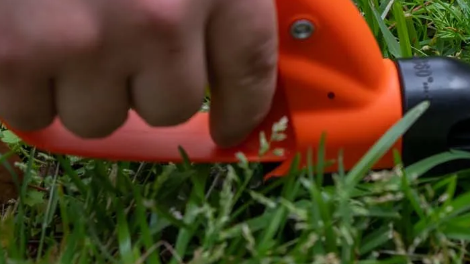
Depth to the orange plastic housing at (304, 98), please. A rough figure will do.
I'd say 54 cm.
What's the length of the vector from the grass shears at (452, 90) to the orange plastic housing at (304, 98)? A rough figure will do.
6 cm
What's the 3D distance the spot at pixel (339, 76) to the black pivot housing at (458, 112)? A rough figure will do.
Best guess: 5 cm.
